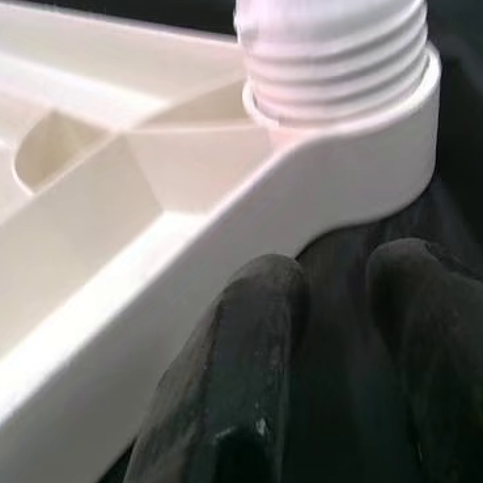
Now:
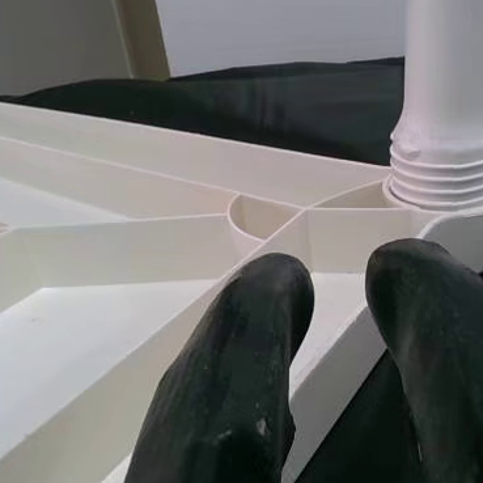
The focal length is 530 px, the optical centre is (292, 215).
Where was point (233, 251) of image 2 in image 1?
[151, 138]
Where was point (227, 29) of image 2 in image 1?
out of view
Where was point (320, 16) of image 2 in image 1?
out of view
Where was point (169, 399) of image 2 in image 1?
on the gripper
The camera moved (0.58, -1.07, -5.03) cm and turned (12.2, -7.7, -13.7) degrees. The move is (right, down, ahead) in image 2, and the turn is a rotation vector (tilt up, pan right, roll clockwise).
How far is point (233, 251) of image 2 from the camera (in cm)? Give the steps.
Match in image 1: (151, 138)
Lens distortion: small
Corrected for the turn = (151, 138) rotated by (-12.2, 7.7, 13.7) degrees = (234, 229)
Parallax in y = 229 - 251 = -22 px
Pixels from centre = 229 - 215 = 14 px
Depth = (focal length · move down - pixels from centre · move ahead) / parallax = (530 · (-1.07) - 14 · (-5.03)) / (-22) = (-567.1 - (-70.42)) / (-22) = -496.68 / (-22) = 22.6 cm
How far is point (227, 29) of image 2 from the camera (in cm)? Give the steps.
Match in image 1: out of view, so can't triangulate
Depth ≈ 55.5 cm
